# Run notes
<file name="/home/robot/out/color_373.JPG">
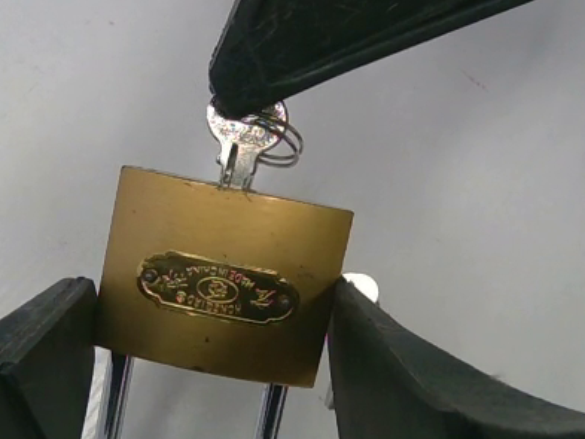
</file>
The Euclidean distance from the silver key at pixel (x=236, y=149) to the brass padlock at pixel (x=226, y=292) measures 34 mm.
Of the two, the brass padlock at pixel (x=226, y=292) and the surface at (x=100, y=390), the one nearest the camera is the brass padlock at pixel (x=226, y=292).
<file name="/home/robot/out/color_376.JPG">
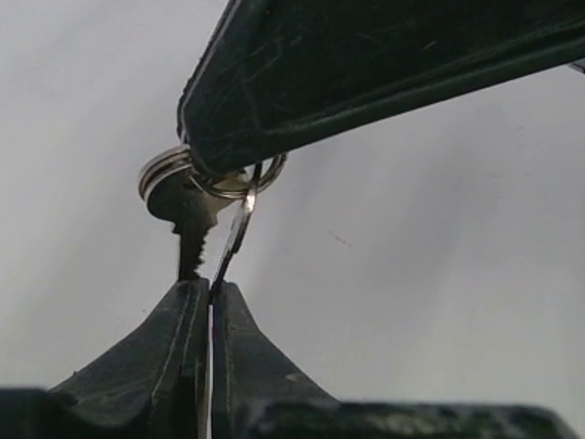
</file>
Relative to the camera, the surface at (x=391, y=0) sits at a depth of 97 mm.
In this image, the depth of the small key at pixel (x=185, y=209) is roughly 119 mm.
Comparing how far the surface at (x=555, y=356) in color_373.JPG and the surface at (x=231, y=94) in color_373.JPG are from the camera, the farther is the surface at (x=555, y=356) in color_373.JPG.
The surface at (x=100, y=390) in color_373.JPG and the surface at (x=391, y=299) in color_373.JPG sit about 132 mm from each other.
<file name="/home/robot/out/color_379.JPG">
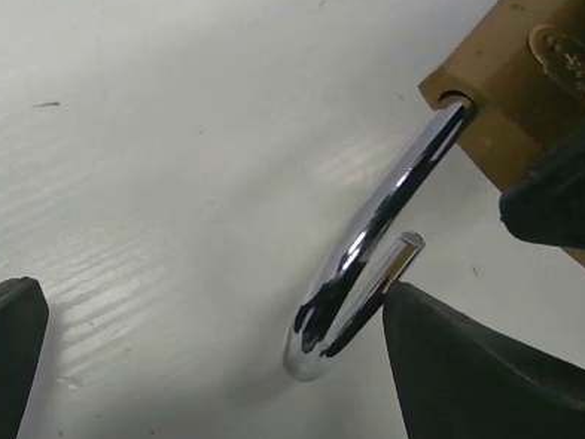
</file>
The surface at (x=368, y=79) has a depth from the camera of 220 mm.
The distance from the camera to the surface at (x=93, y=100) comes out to 187 mm.
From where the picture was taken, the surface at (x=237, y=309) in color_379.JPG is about 183 mm away.
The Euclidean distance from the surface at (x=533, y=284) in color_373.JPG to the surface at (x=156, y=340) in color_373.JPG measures 207 mm.
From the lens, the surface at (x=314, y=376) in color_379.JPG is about 176 mm away.
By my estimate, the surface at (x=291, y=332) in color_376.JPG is 285 mm from the camera.
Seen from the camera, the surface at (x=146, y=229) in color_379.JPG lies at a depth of 181 mm.
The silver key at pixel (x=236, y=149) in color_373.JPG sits 141 mm from the camera.
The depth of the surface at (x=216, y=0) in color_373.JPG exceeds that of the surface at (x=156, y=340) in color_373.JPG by 168 mm.
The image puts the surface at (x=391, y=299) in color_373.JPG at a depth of 267 mm.
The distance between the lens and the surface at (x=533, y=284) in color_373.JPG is 283 mm.
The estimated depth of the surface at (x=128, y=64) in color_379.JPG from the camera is 194 mm.
